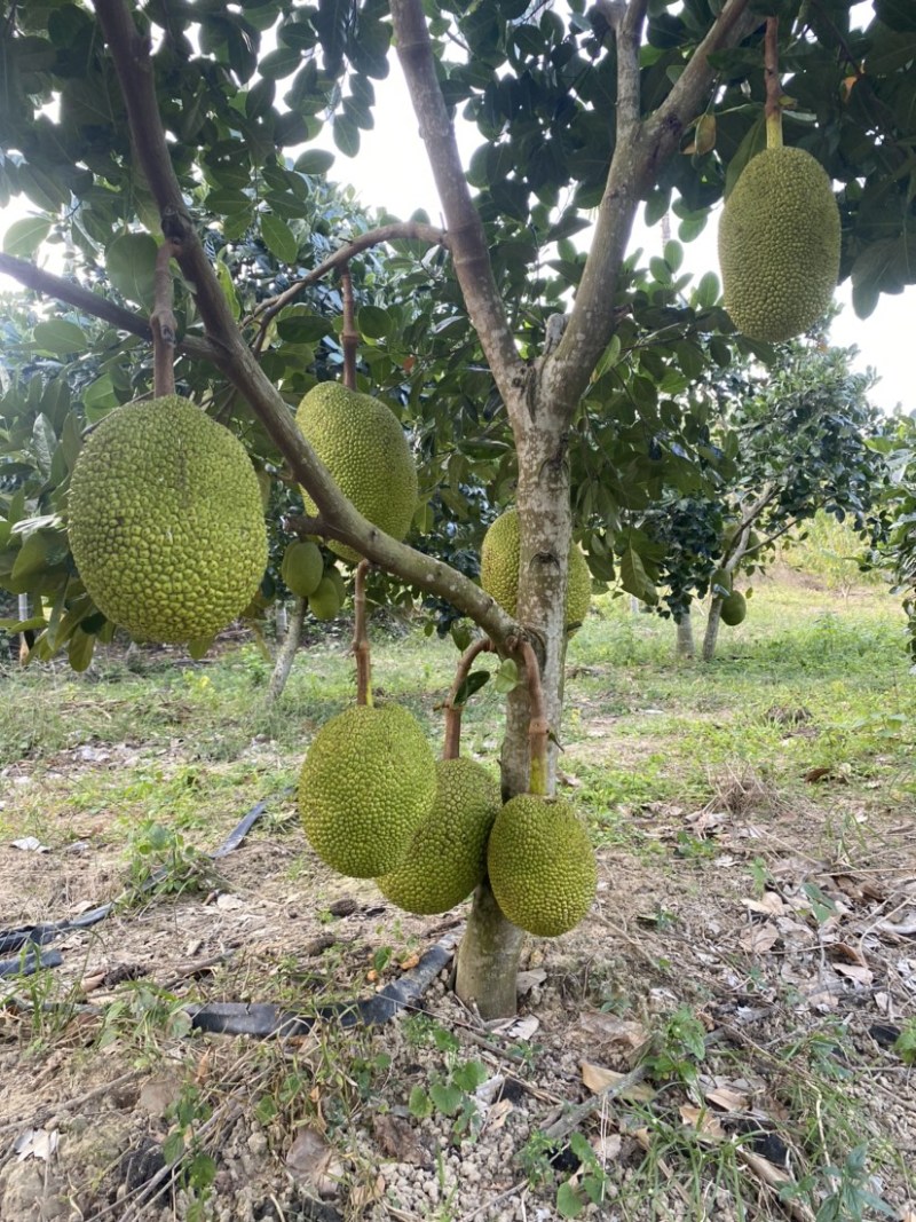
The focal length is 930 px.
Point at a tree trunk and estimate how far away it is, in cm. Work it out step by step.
Pixel: (549, 643)
Edges: (486, 1015), (549, 408)
Apparent size = √((549 - 486)² + (1015 - 408)²) = 610 px
Actual size ≈ 129.2 cm
Distance = focal length · actual size / apparent size = 930 · 129.2 / 610 = 197.0 cm
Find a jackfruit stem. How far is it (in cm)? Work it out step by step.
Pixel: (536, 725)
Edges: (529, 641), (542, 797)
Apparent size = √((542 - 529)² + (797 - 641)²) = 157 px
Actual size ≈ 30.2 cm
Distance = focal length · actual size / apparent size = 930 · 30.2 / 157 = 178.9 cm
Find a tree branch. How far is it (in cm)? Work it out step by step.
Pixel: (345, 258)
Edges: (252, 312), (433, 226)
Apparent size = √((433 - 252)² + (312 - 226)²) = 200 px
Actual size ≈ 40.2 cm
Distance = focal length · actual size / apparent size = 930 · 40.2 / 200 = 186.9 cm
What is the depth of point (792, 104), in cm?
178.1
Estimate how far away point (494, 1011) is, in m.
2.163
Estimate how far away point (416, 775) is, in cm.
173.0
